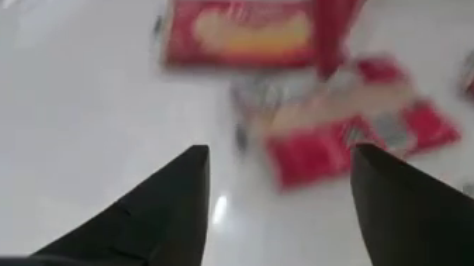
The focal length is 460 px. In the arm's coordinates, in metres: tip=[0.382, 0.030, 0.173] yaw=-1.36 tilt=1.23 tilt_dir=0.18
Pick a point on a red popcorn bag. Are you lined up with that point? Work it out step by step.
Red popcorn bag: at (308, 117)
Going straight down, the gripper lands: below the image
Error right in the image ≈ 0.053 m
Error up in the image ≈ 0.185 m
Image right, in the arm's axes = (cos(yaw), sin(yaw)) = (cos(-1.36), sin(-1.36)) = (0.209, -0.978)
Image up, in the arm's axes = (-sin(yaw), cos(yaw)) = (0.978, 0.209)
Move = error right * image right + error up * image up = 0.053 * (0.209, -0.978) + 0.185 * (0.978, 0.209) = (0.192, -0.013) m
Goal = tip + move = (0.382, 0.030) + (0.192, -0.013) = (0.574, 0.017) m
Distance to move = sqrt(0.192^2 + (-0.013)^2) = 0.192 m
Lined up (within 0.02 m)? 0.192 >= 0.02, so no
